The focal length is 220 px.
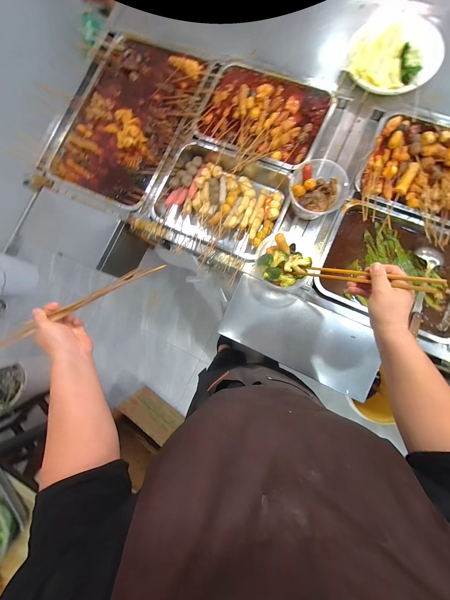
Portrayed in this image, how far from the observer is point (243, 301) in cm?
63.2

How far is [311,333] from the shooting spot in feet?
1.977

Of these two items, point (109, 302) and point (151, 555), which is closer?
point (151, 555)

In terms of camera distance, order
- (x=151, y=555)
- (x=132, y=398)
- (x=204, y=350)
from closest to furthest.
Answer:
(x=151, y=555) → (x=132, y=398) → (x=204, y=350)

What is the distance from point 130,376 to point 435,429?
156.0cm

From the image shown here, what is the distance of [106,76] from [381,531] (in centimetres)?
125.7

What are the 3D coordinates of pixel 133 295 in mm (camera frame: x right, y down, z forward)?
(-645, -32, 1537)

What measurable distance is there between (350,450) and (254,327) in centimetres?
39.9

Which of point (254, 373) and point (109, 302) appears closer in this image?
point (254, 373)

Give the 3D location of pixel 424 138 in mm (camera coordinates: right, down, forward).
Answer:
(574, -464, 627)

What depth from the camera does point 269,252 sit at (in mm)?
580

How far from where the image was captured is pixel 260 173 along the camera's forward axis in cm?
73.1

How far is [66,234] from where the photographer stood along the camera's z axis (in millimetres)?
1426

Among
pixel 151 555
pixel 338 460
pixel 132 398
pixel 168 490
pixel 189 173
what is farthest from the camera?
pixel 132 398

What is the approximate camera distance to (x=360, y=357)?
57.5 centimetres

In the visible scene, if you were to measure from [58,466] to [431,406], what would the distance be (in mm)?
544

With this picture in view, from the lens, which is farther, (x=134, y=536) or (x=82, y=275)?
(x=82, y=275)

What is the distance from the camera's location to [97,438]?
34.9cm

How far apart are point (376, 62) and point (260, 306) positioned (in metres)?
0.800

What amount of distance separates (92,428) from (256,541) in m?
0.302

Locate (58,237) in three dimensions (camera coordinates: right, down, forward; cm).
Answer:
(-107.0, -40.1, 140.3)

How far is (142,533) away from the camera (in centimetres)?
16.7

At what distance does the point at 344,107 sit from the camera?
67.4 centimetres
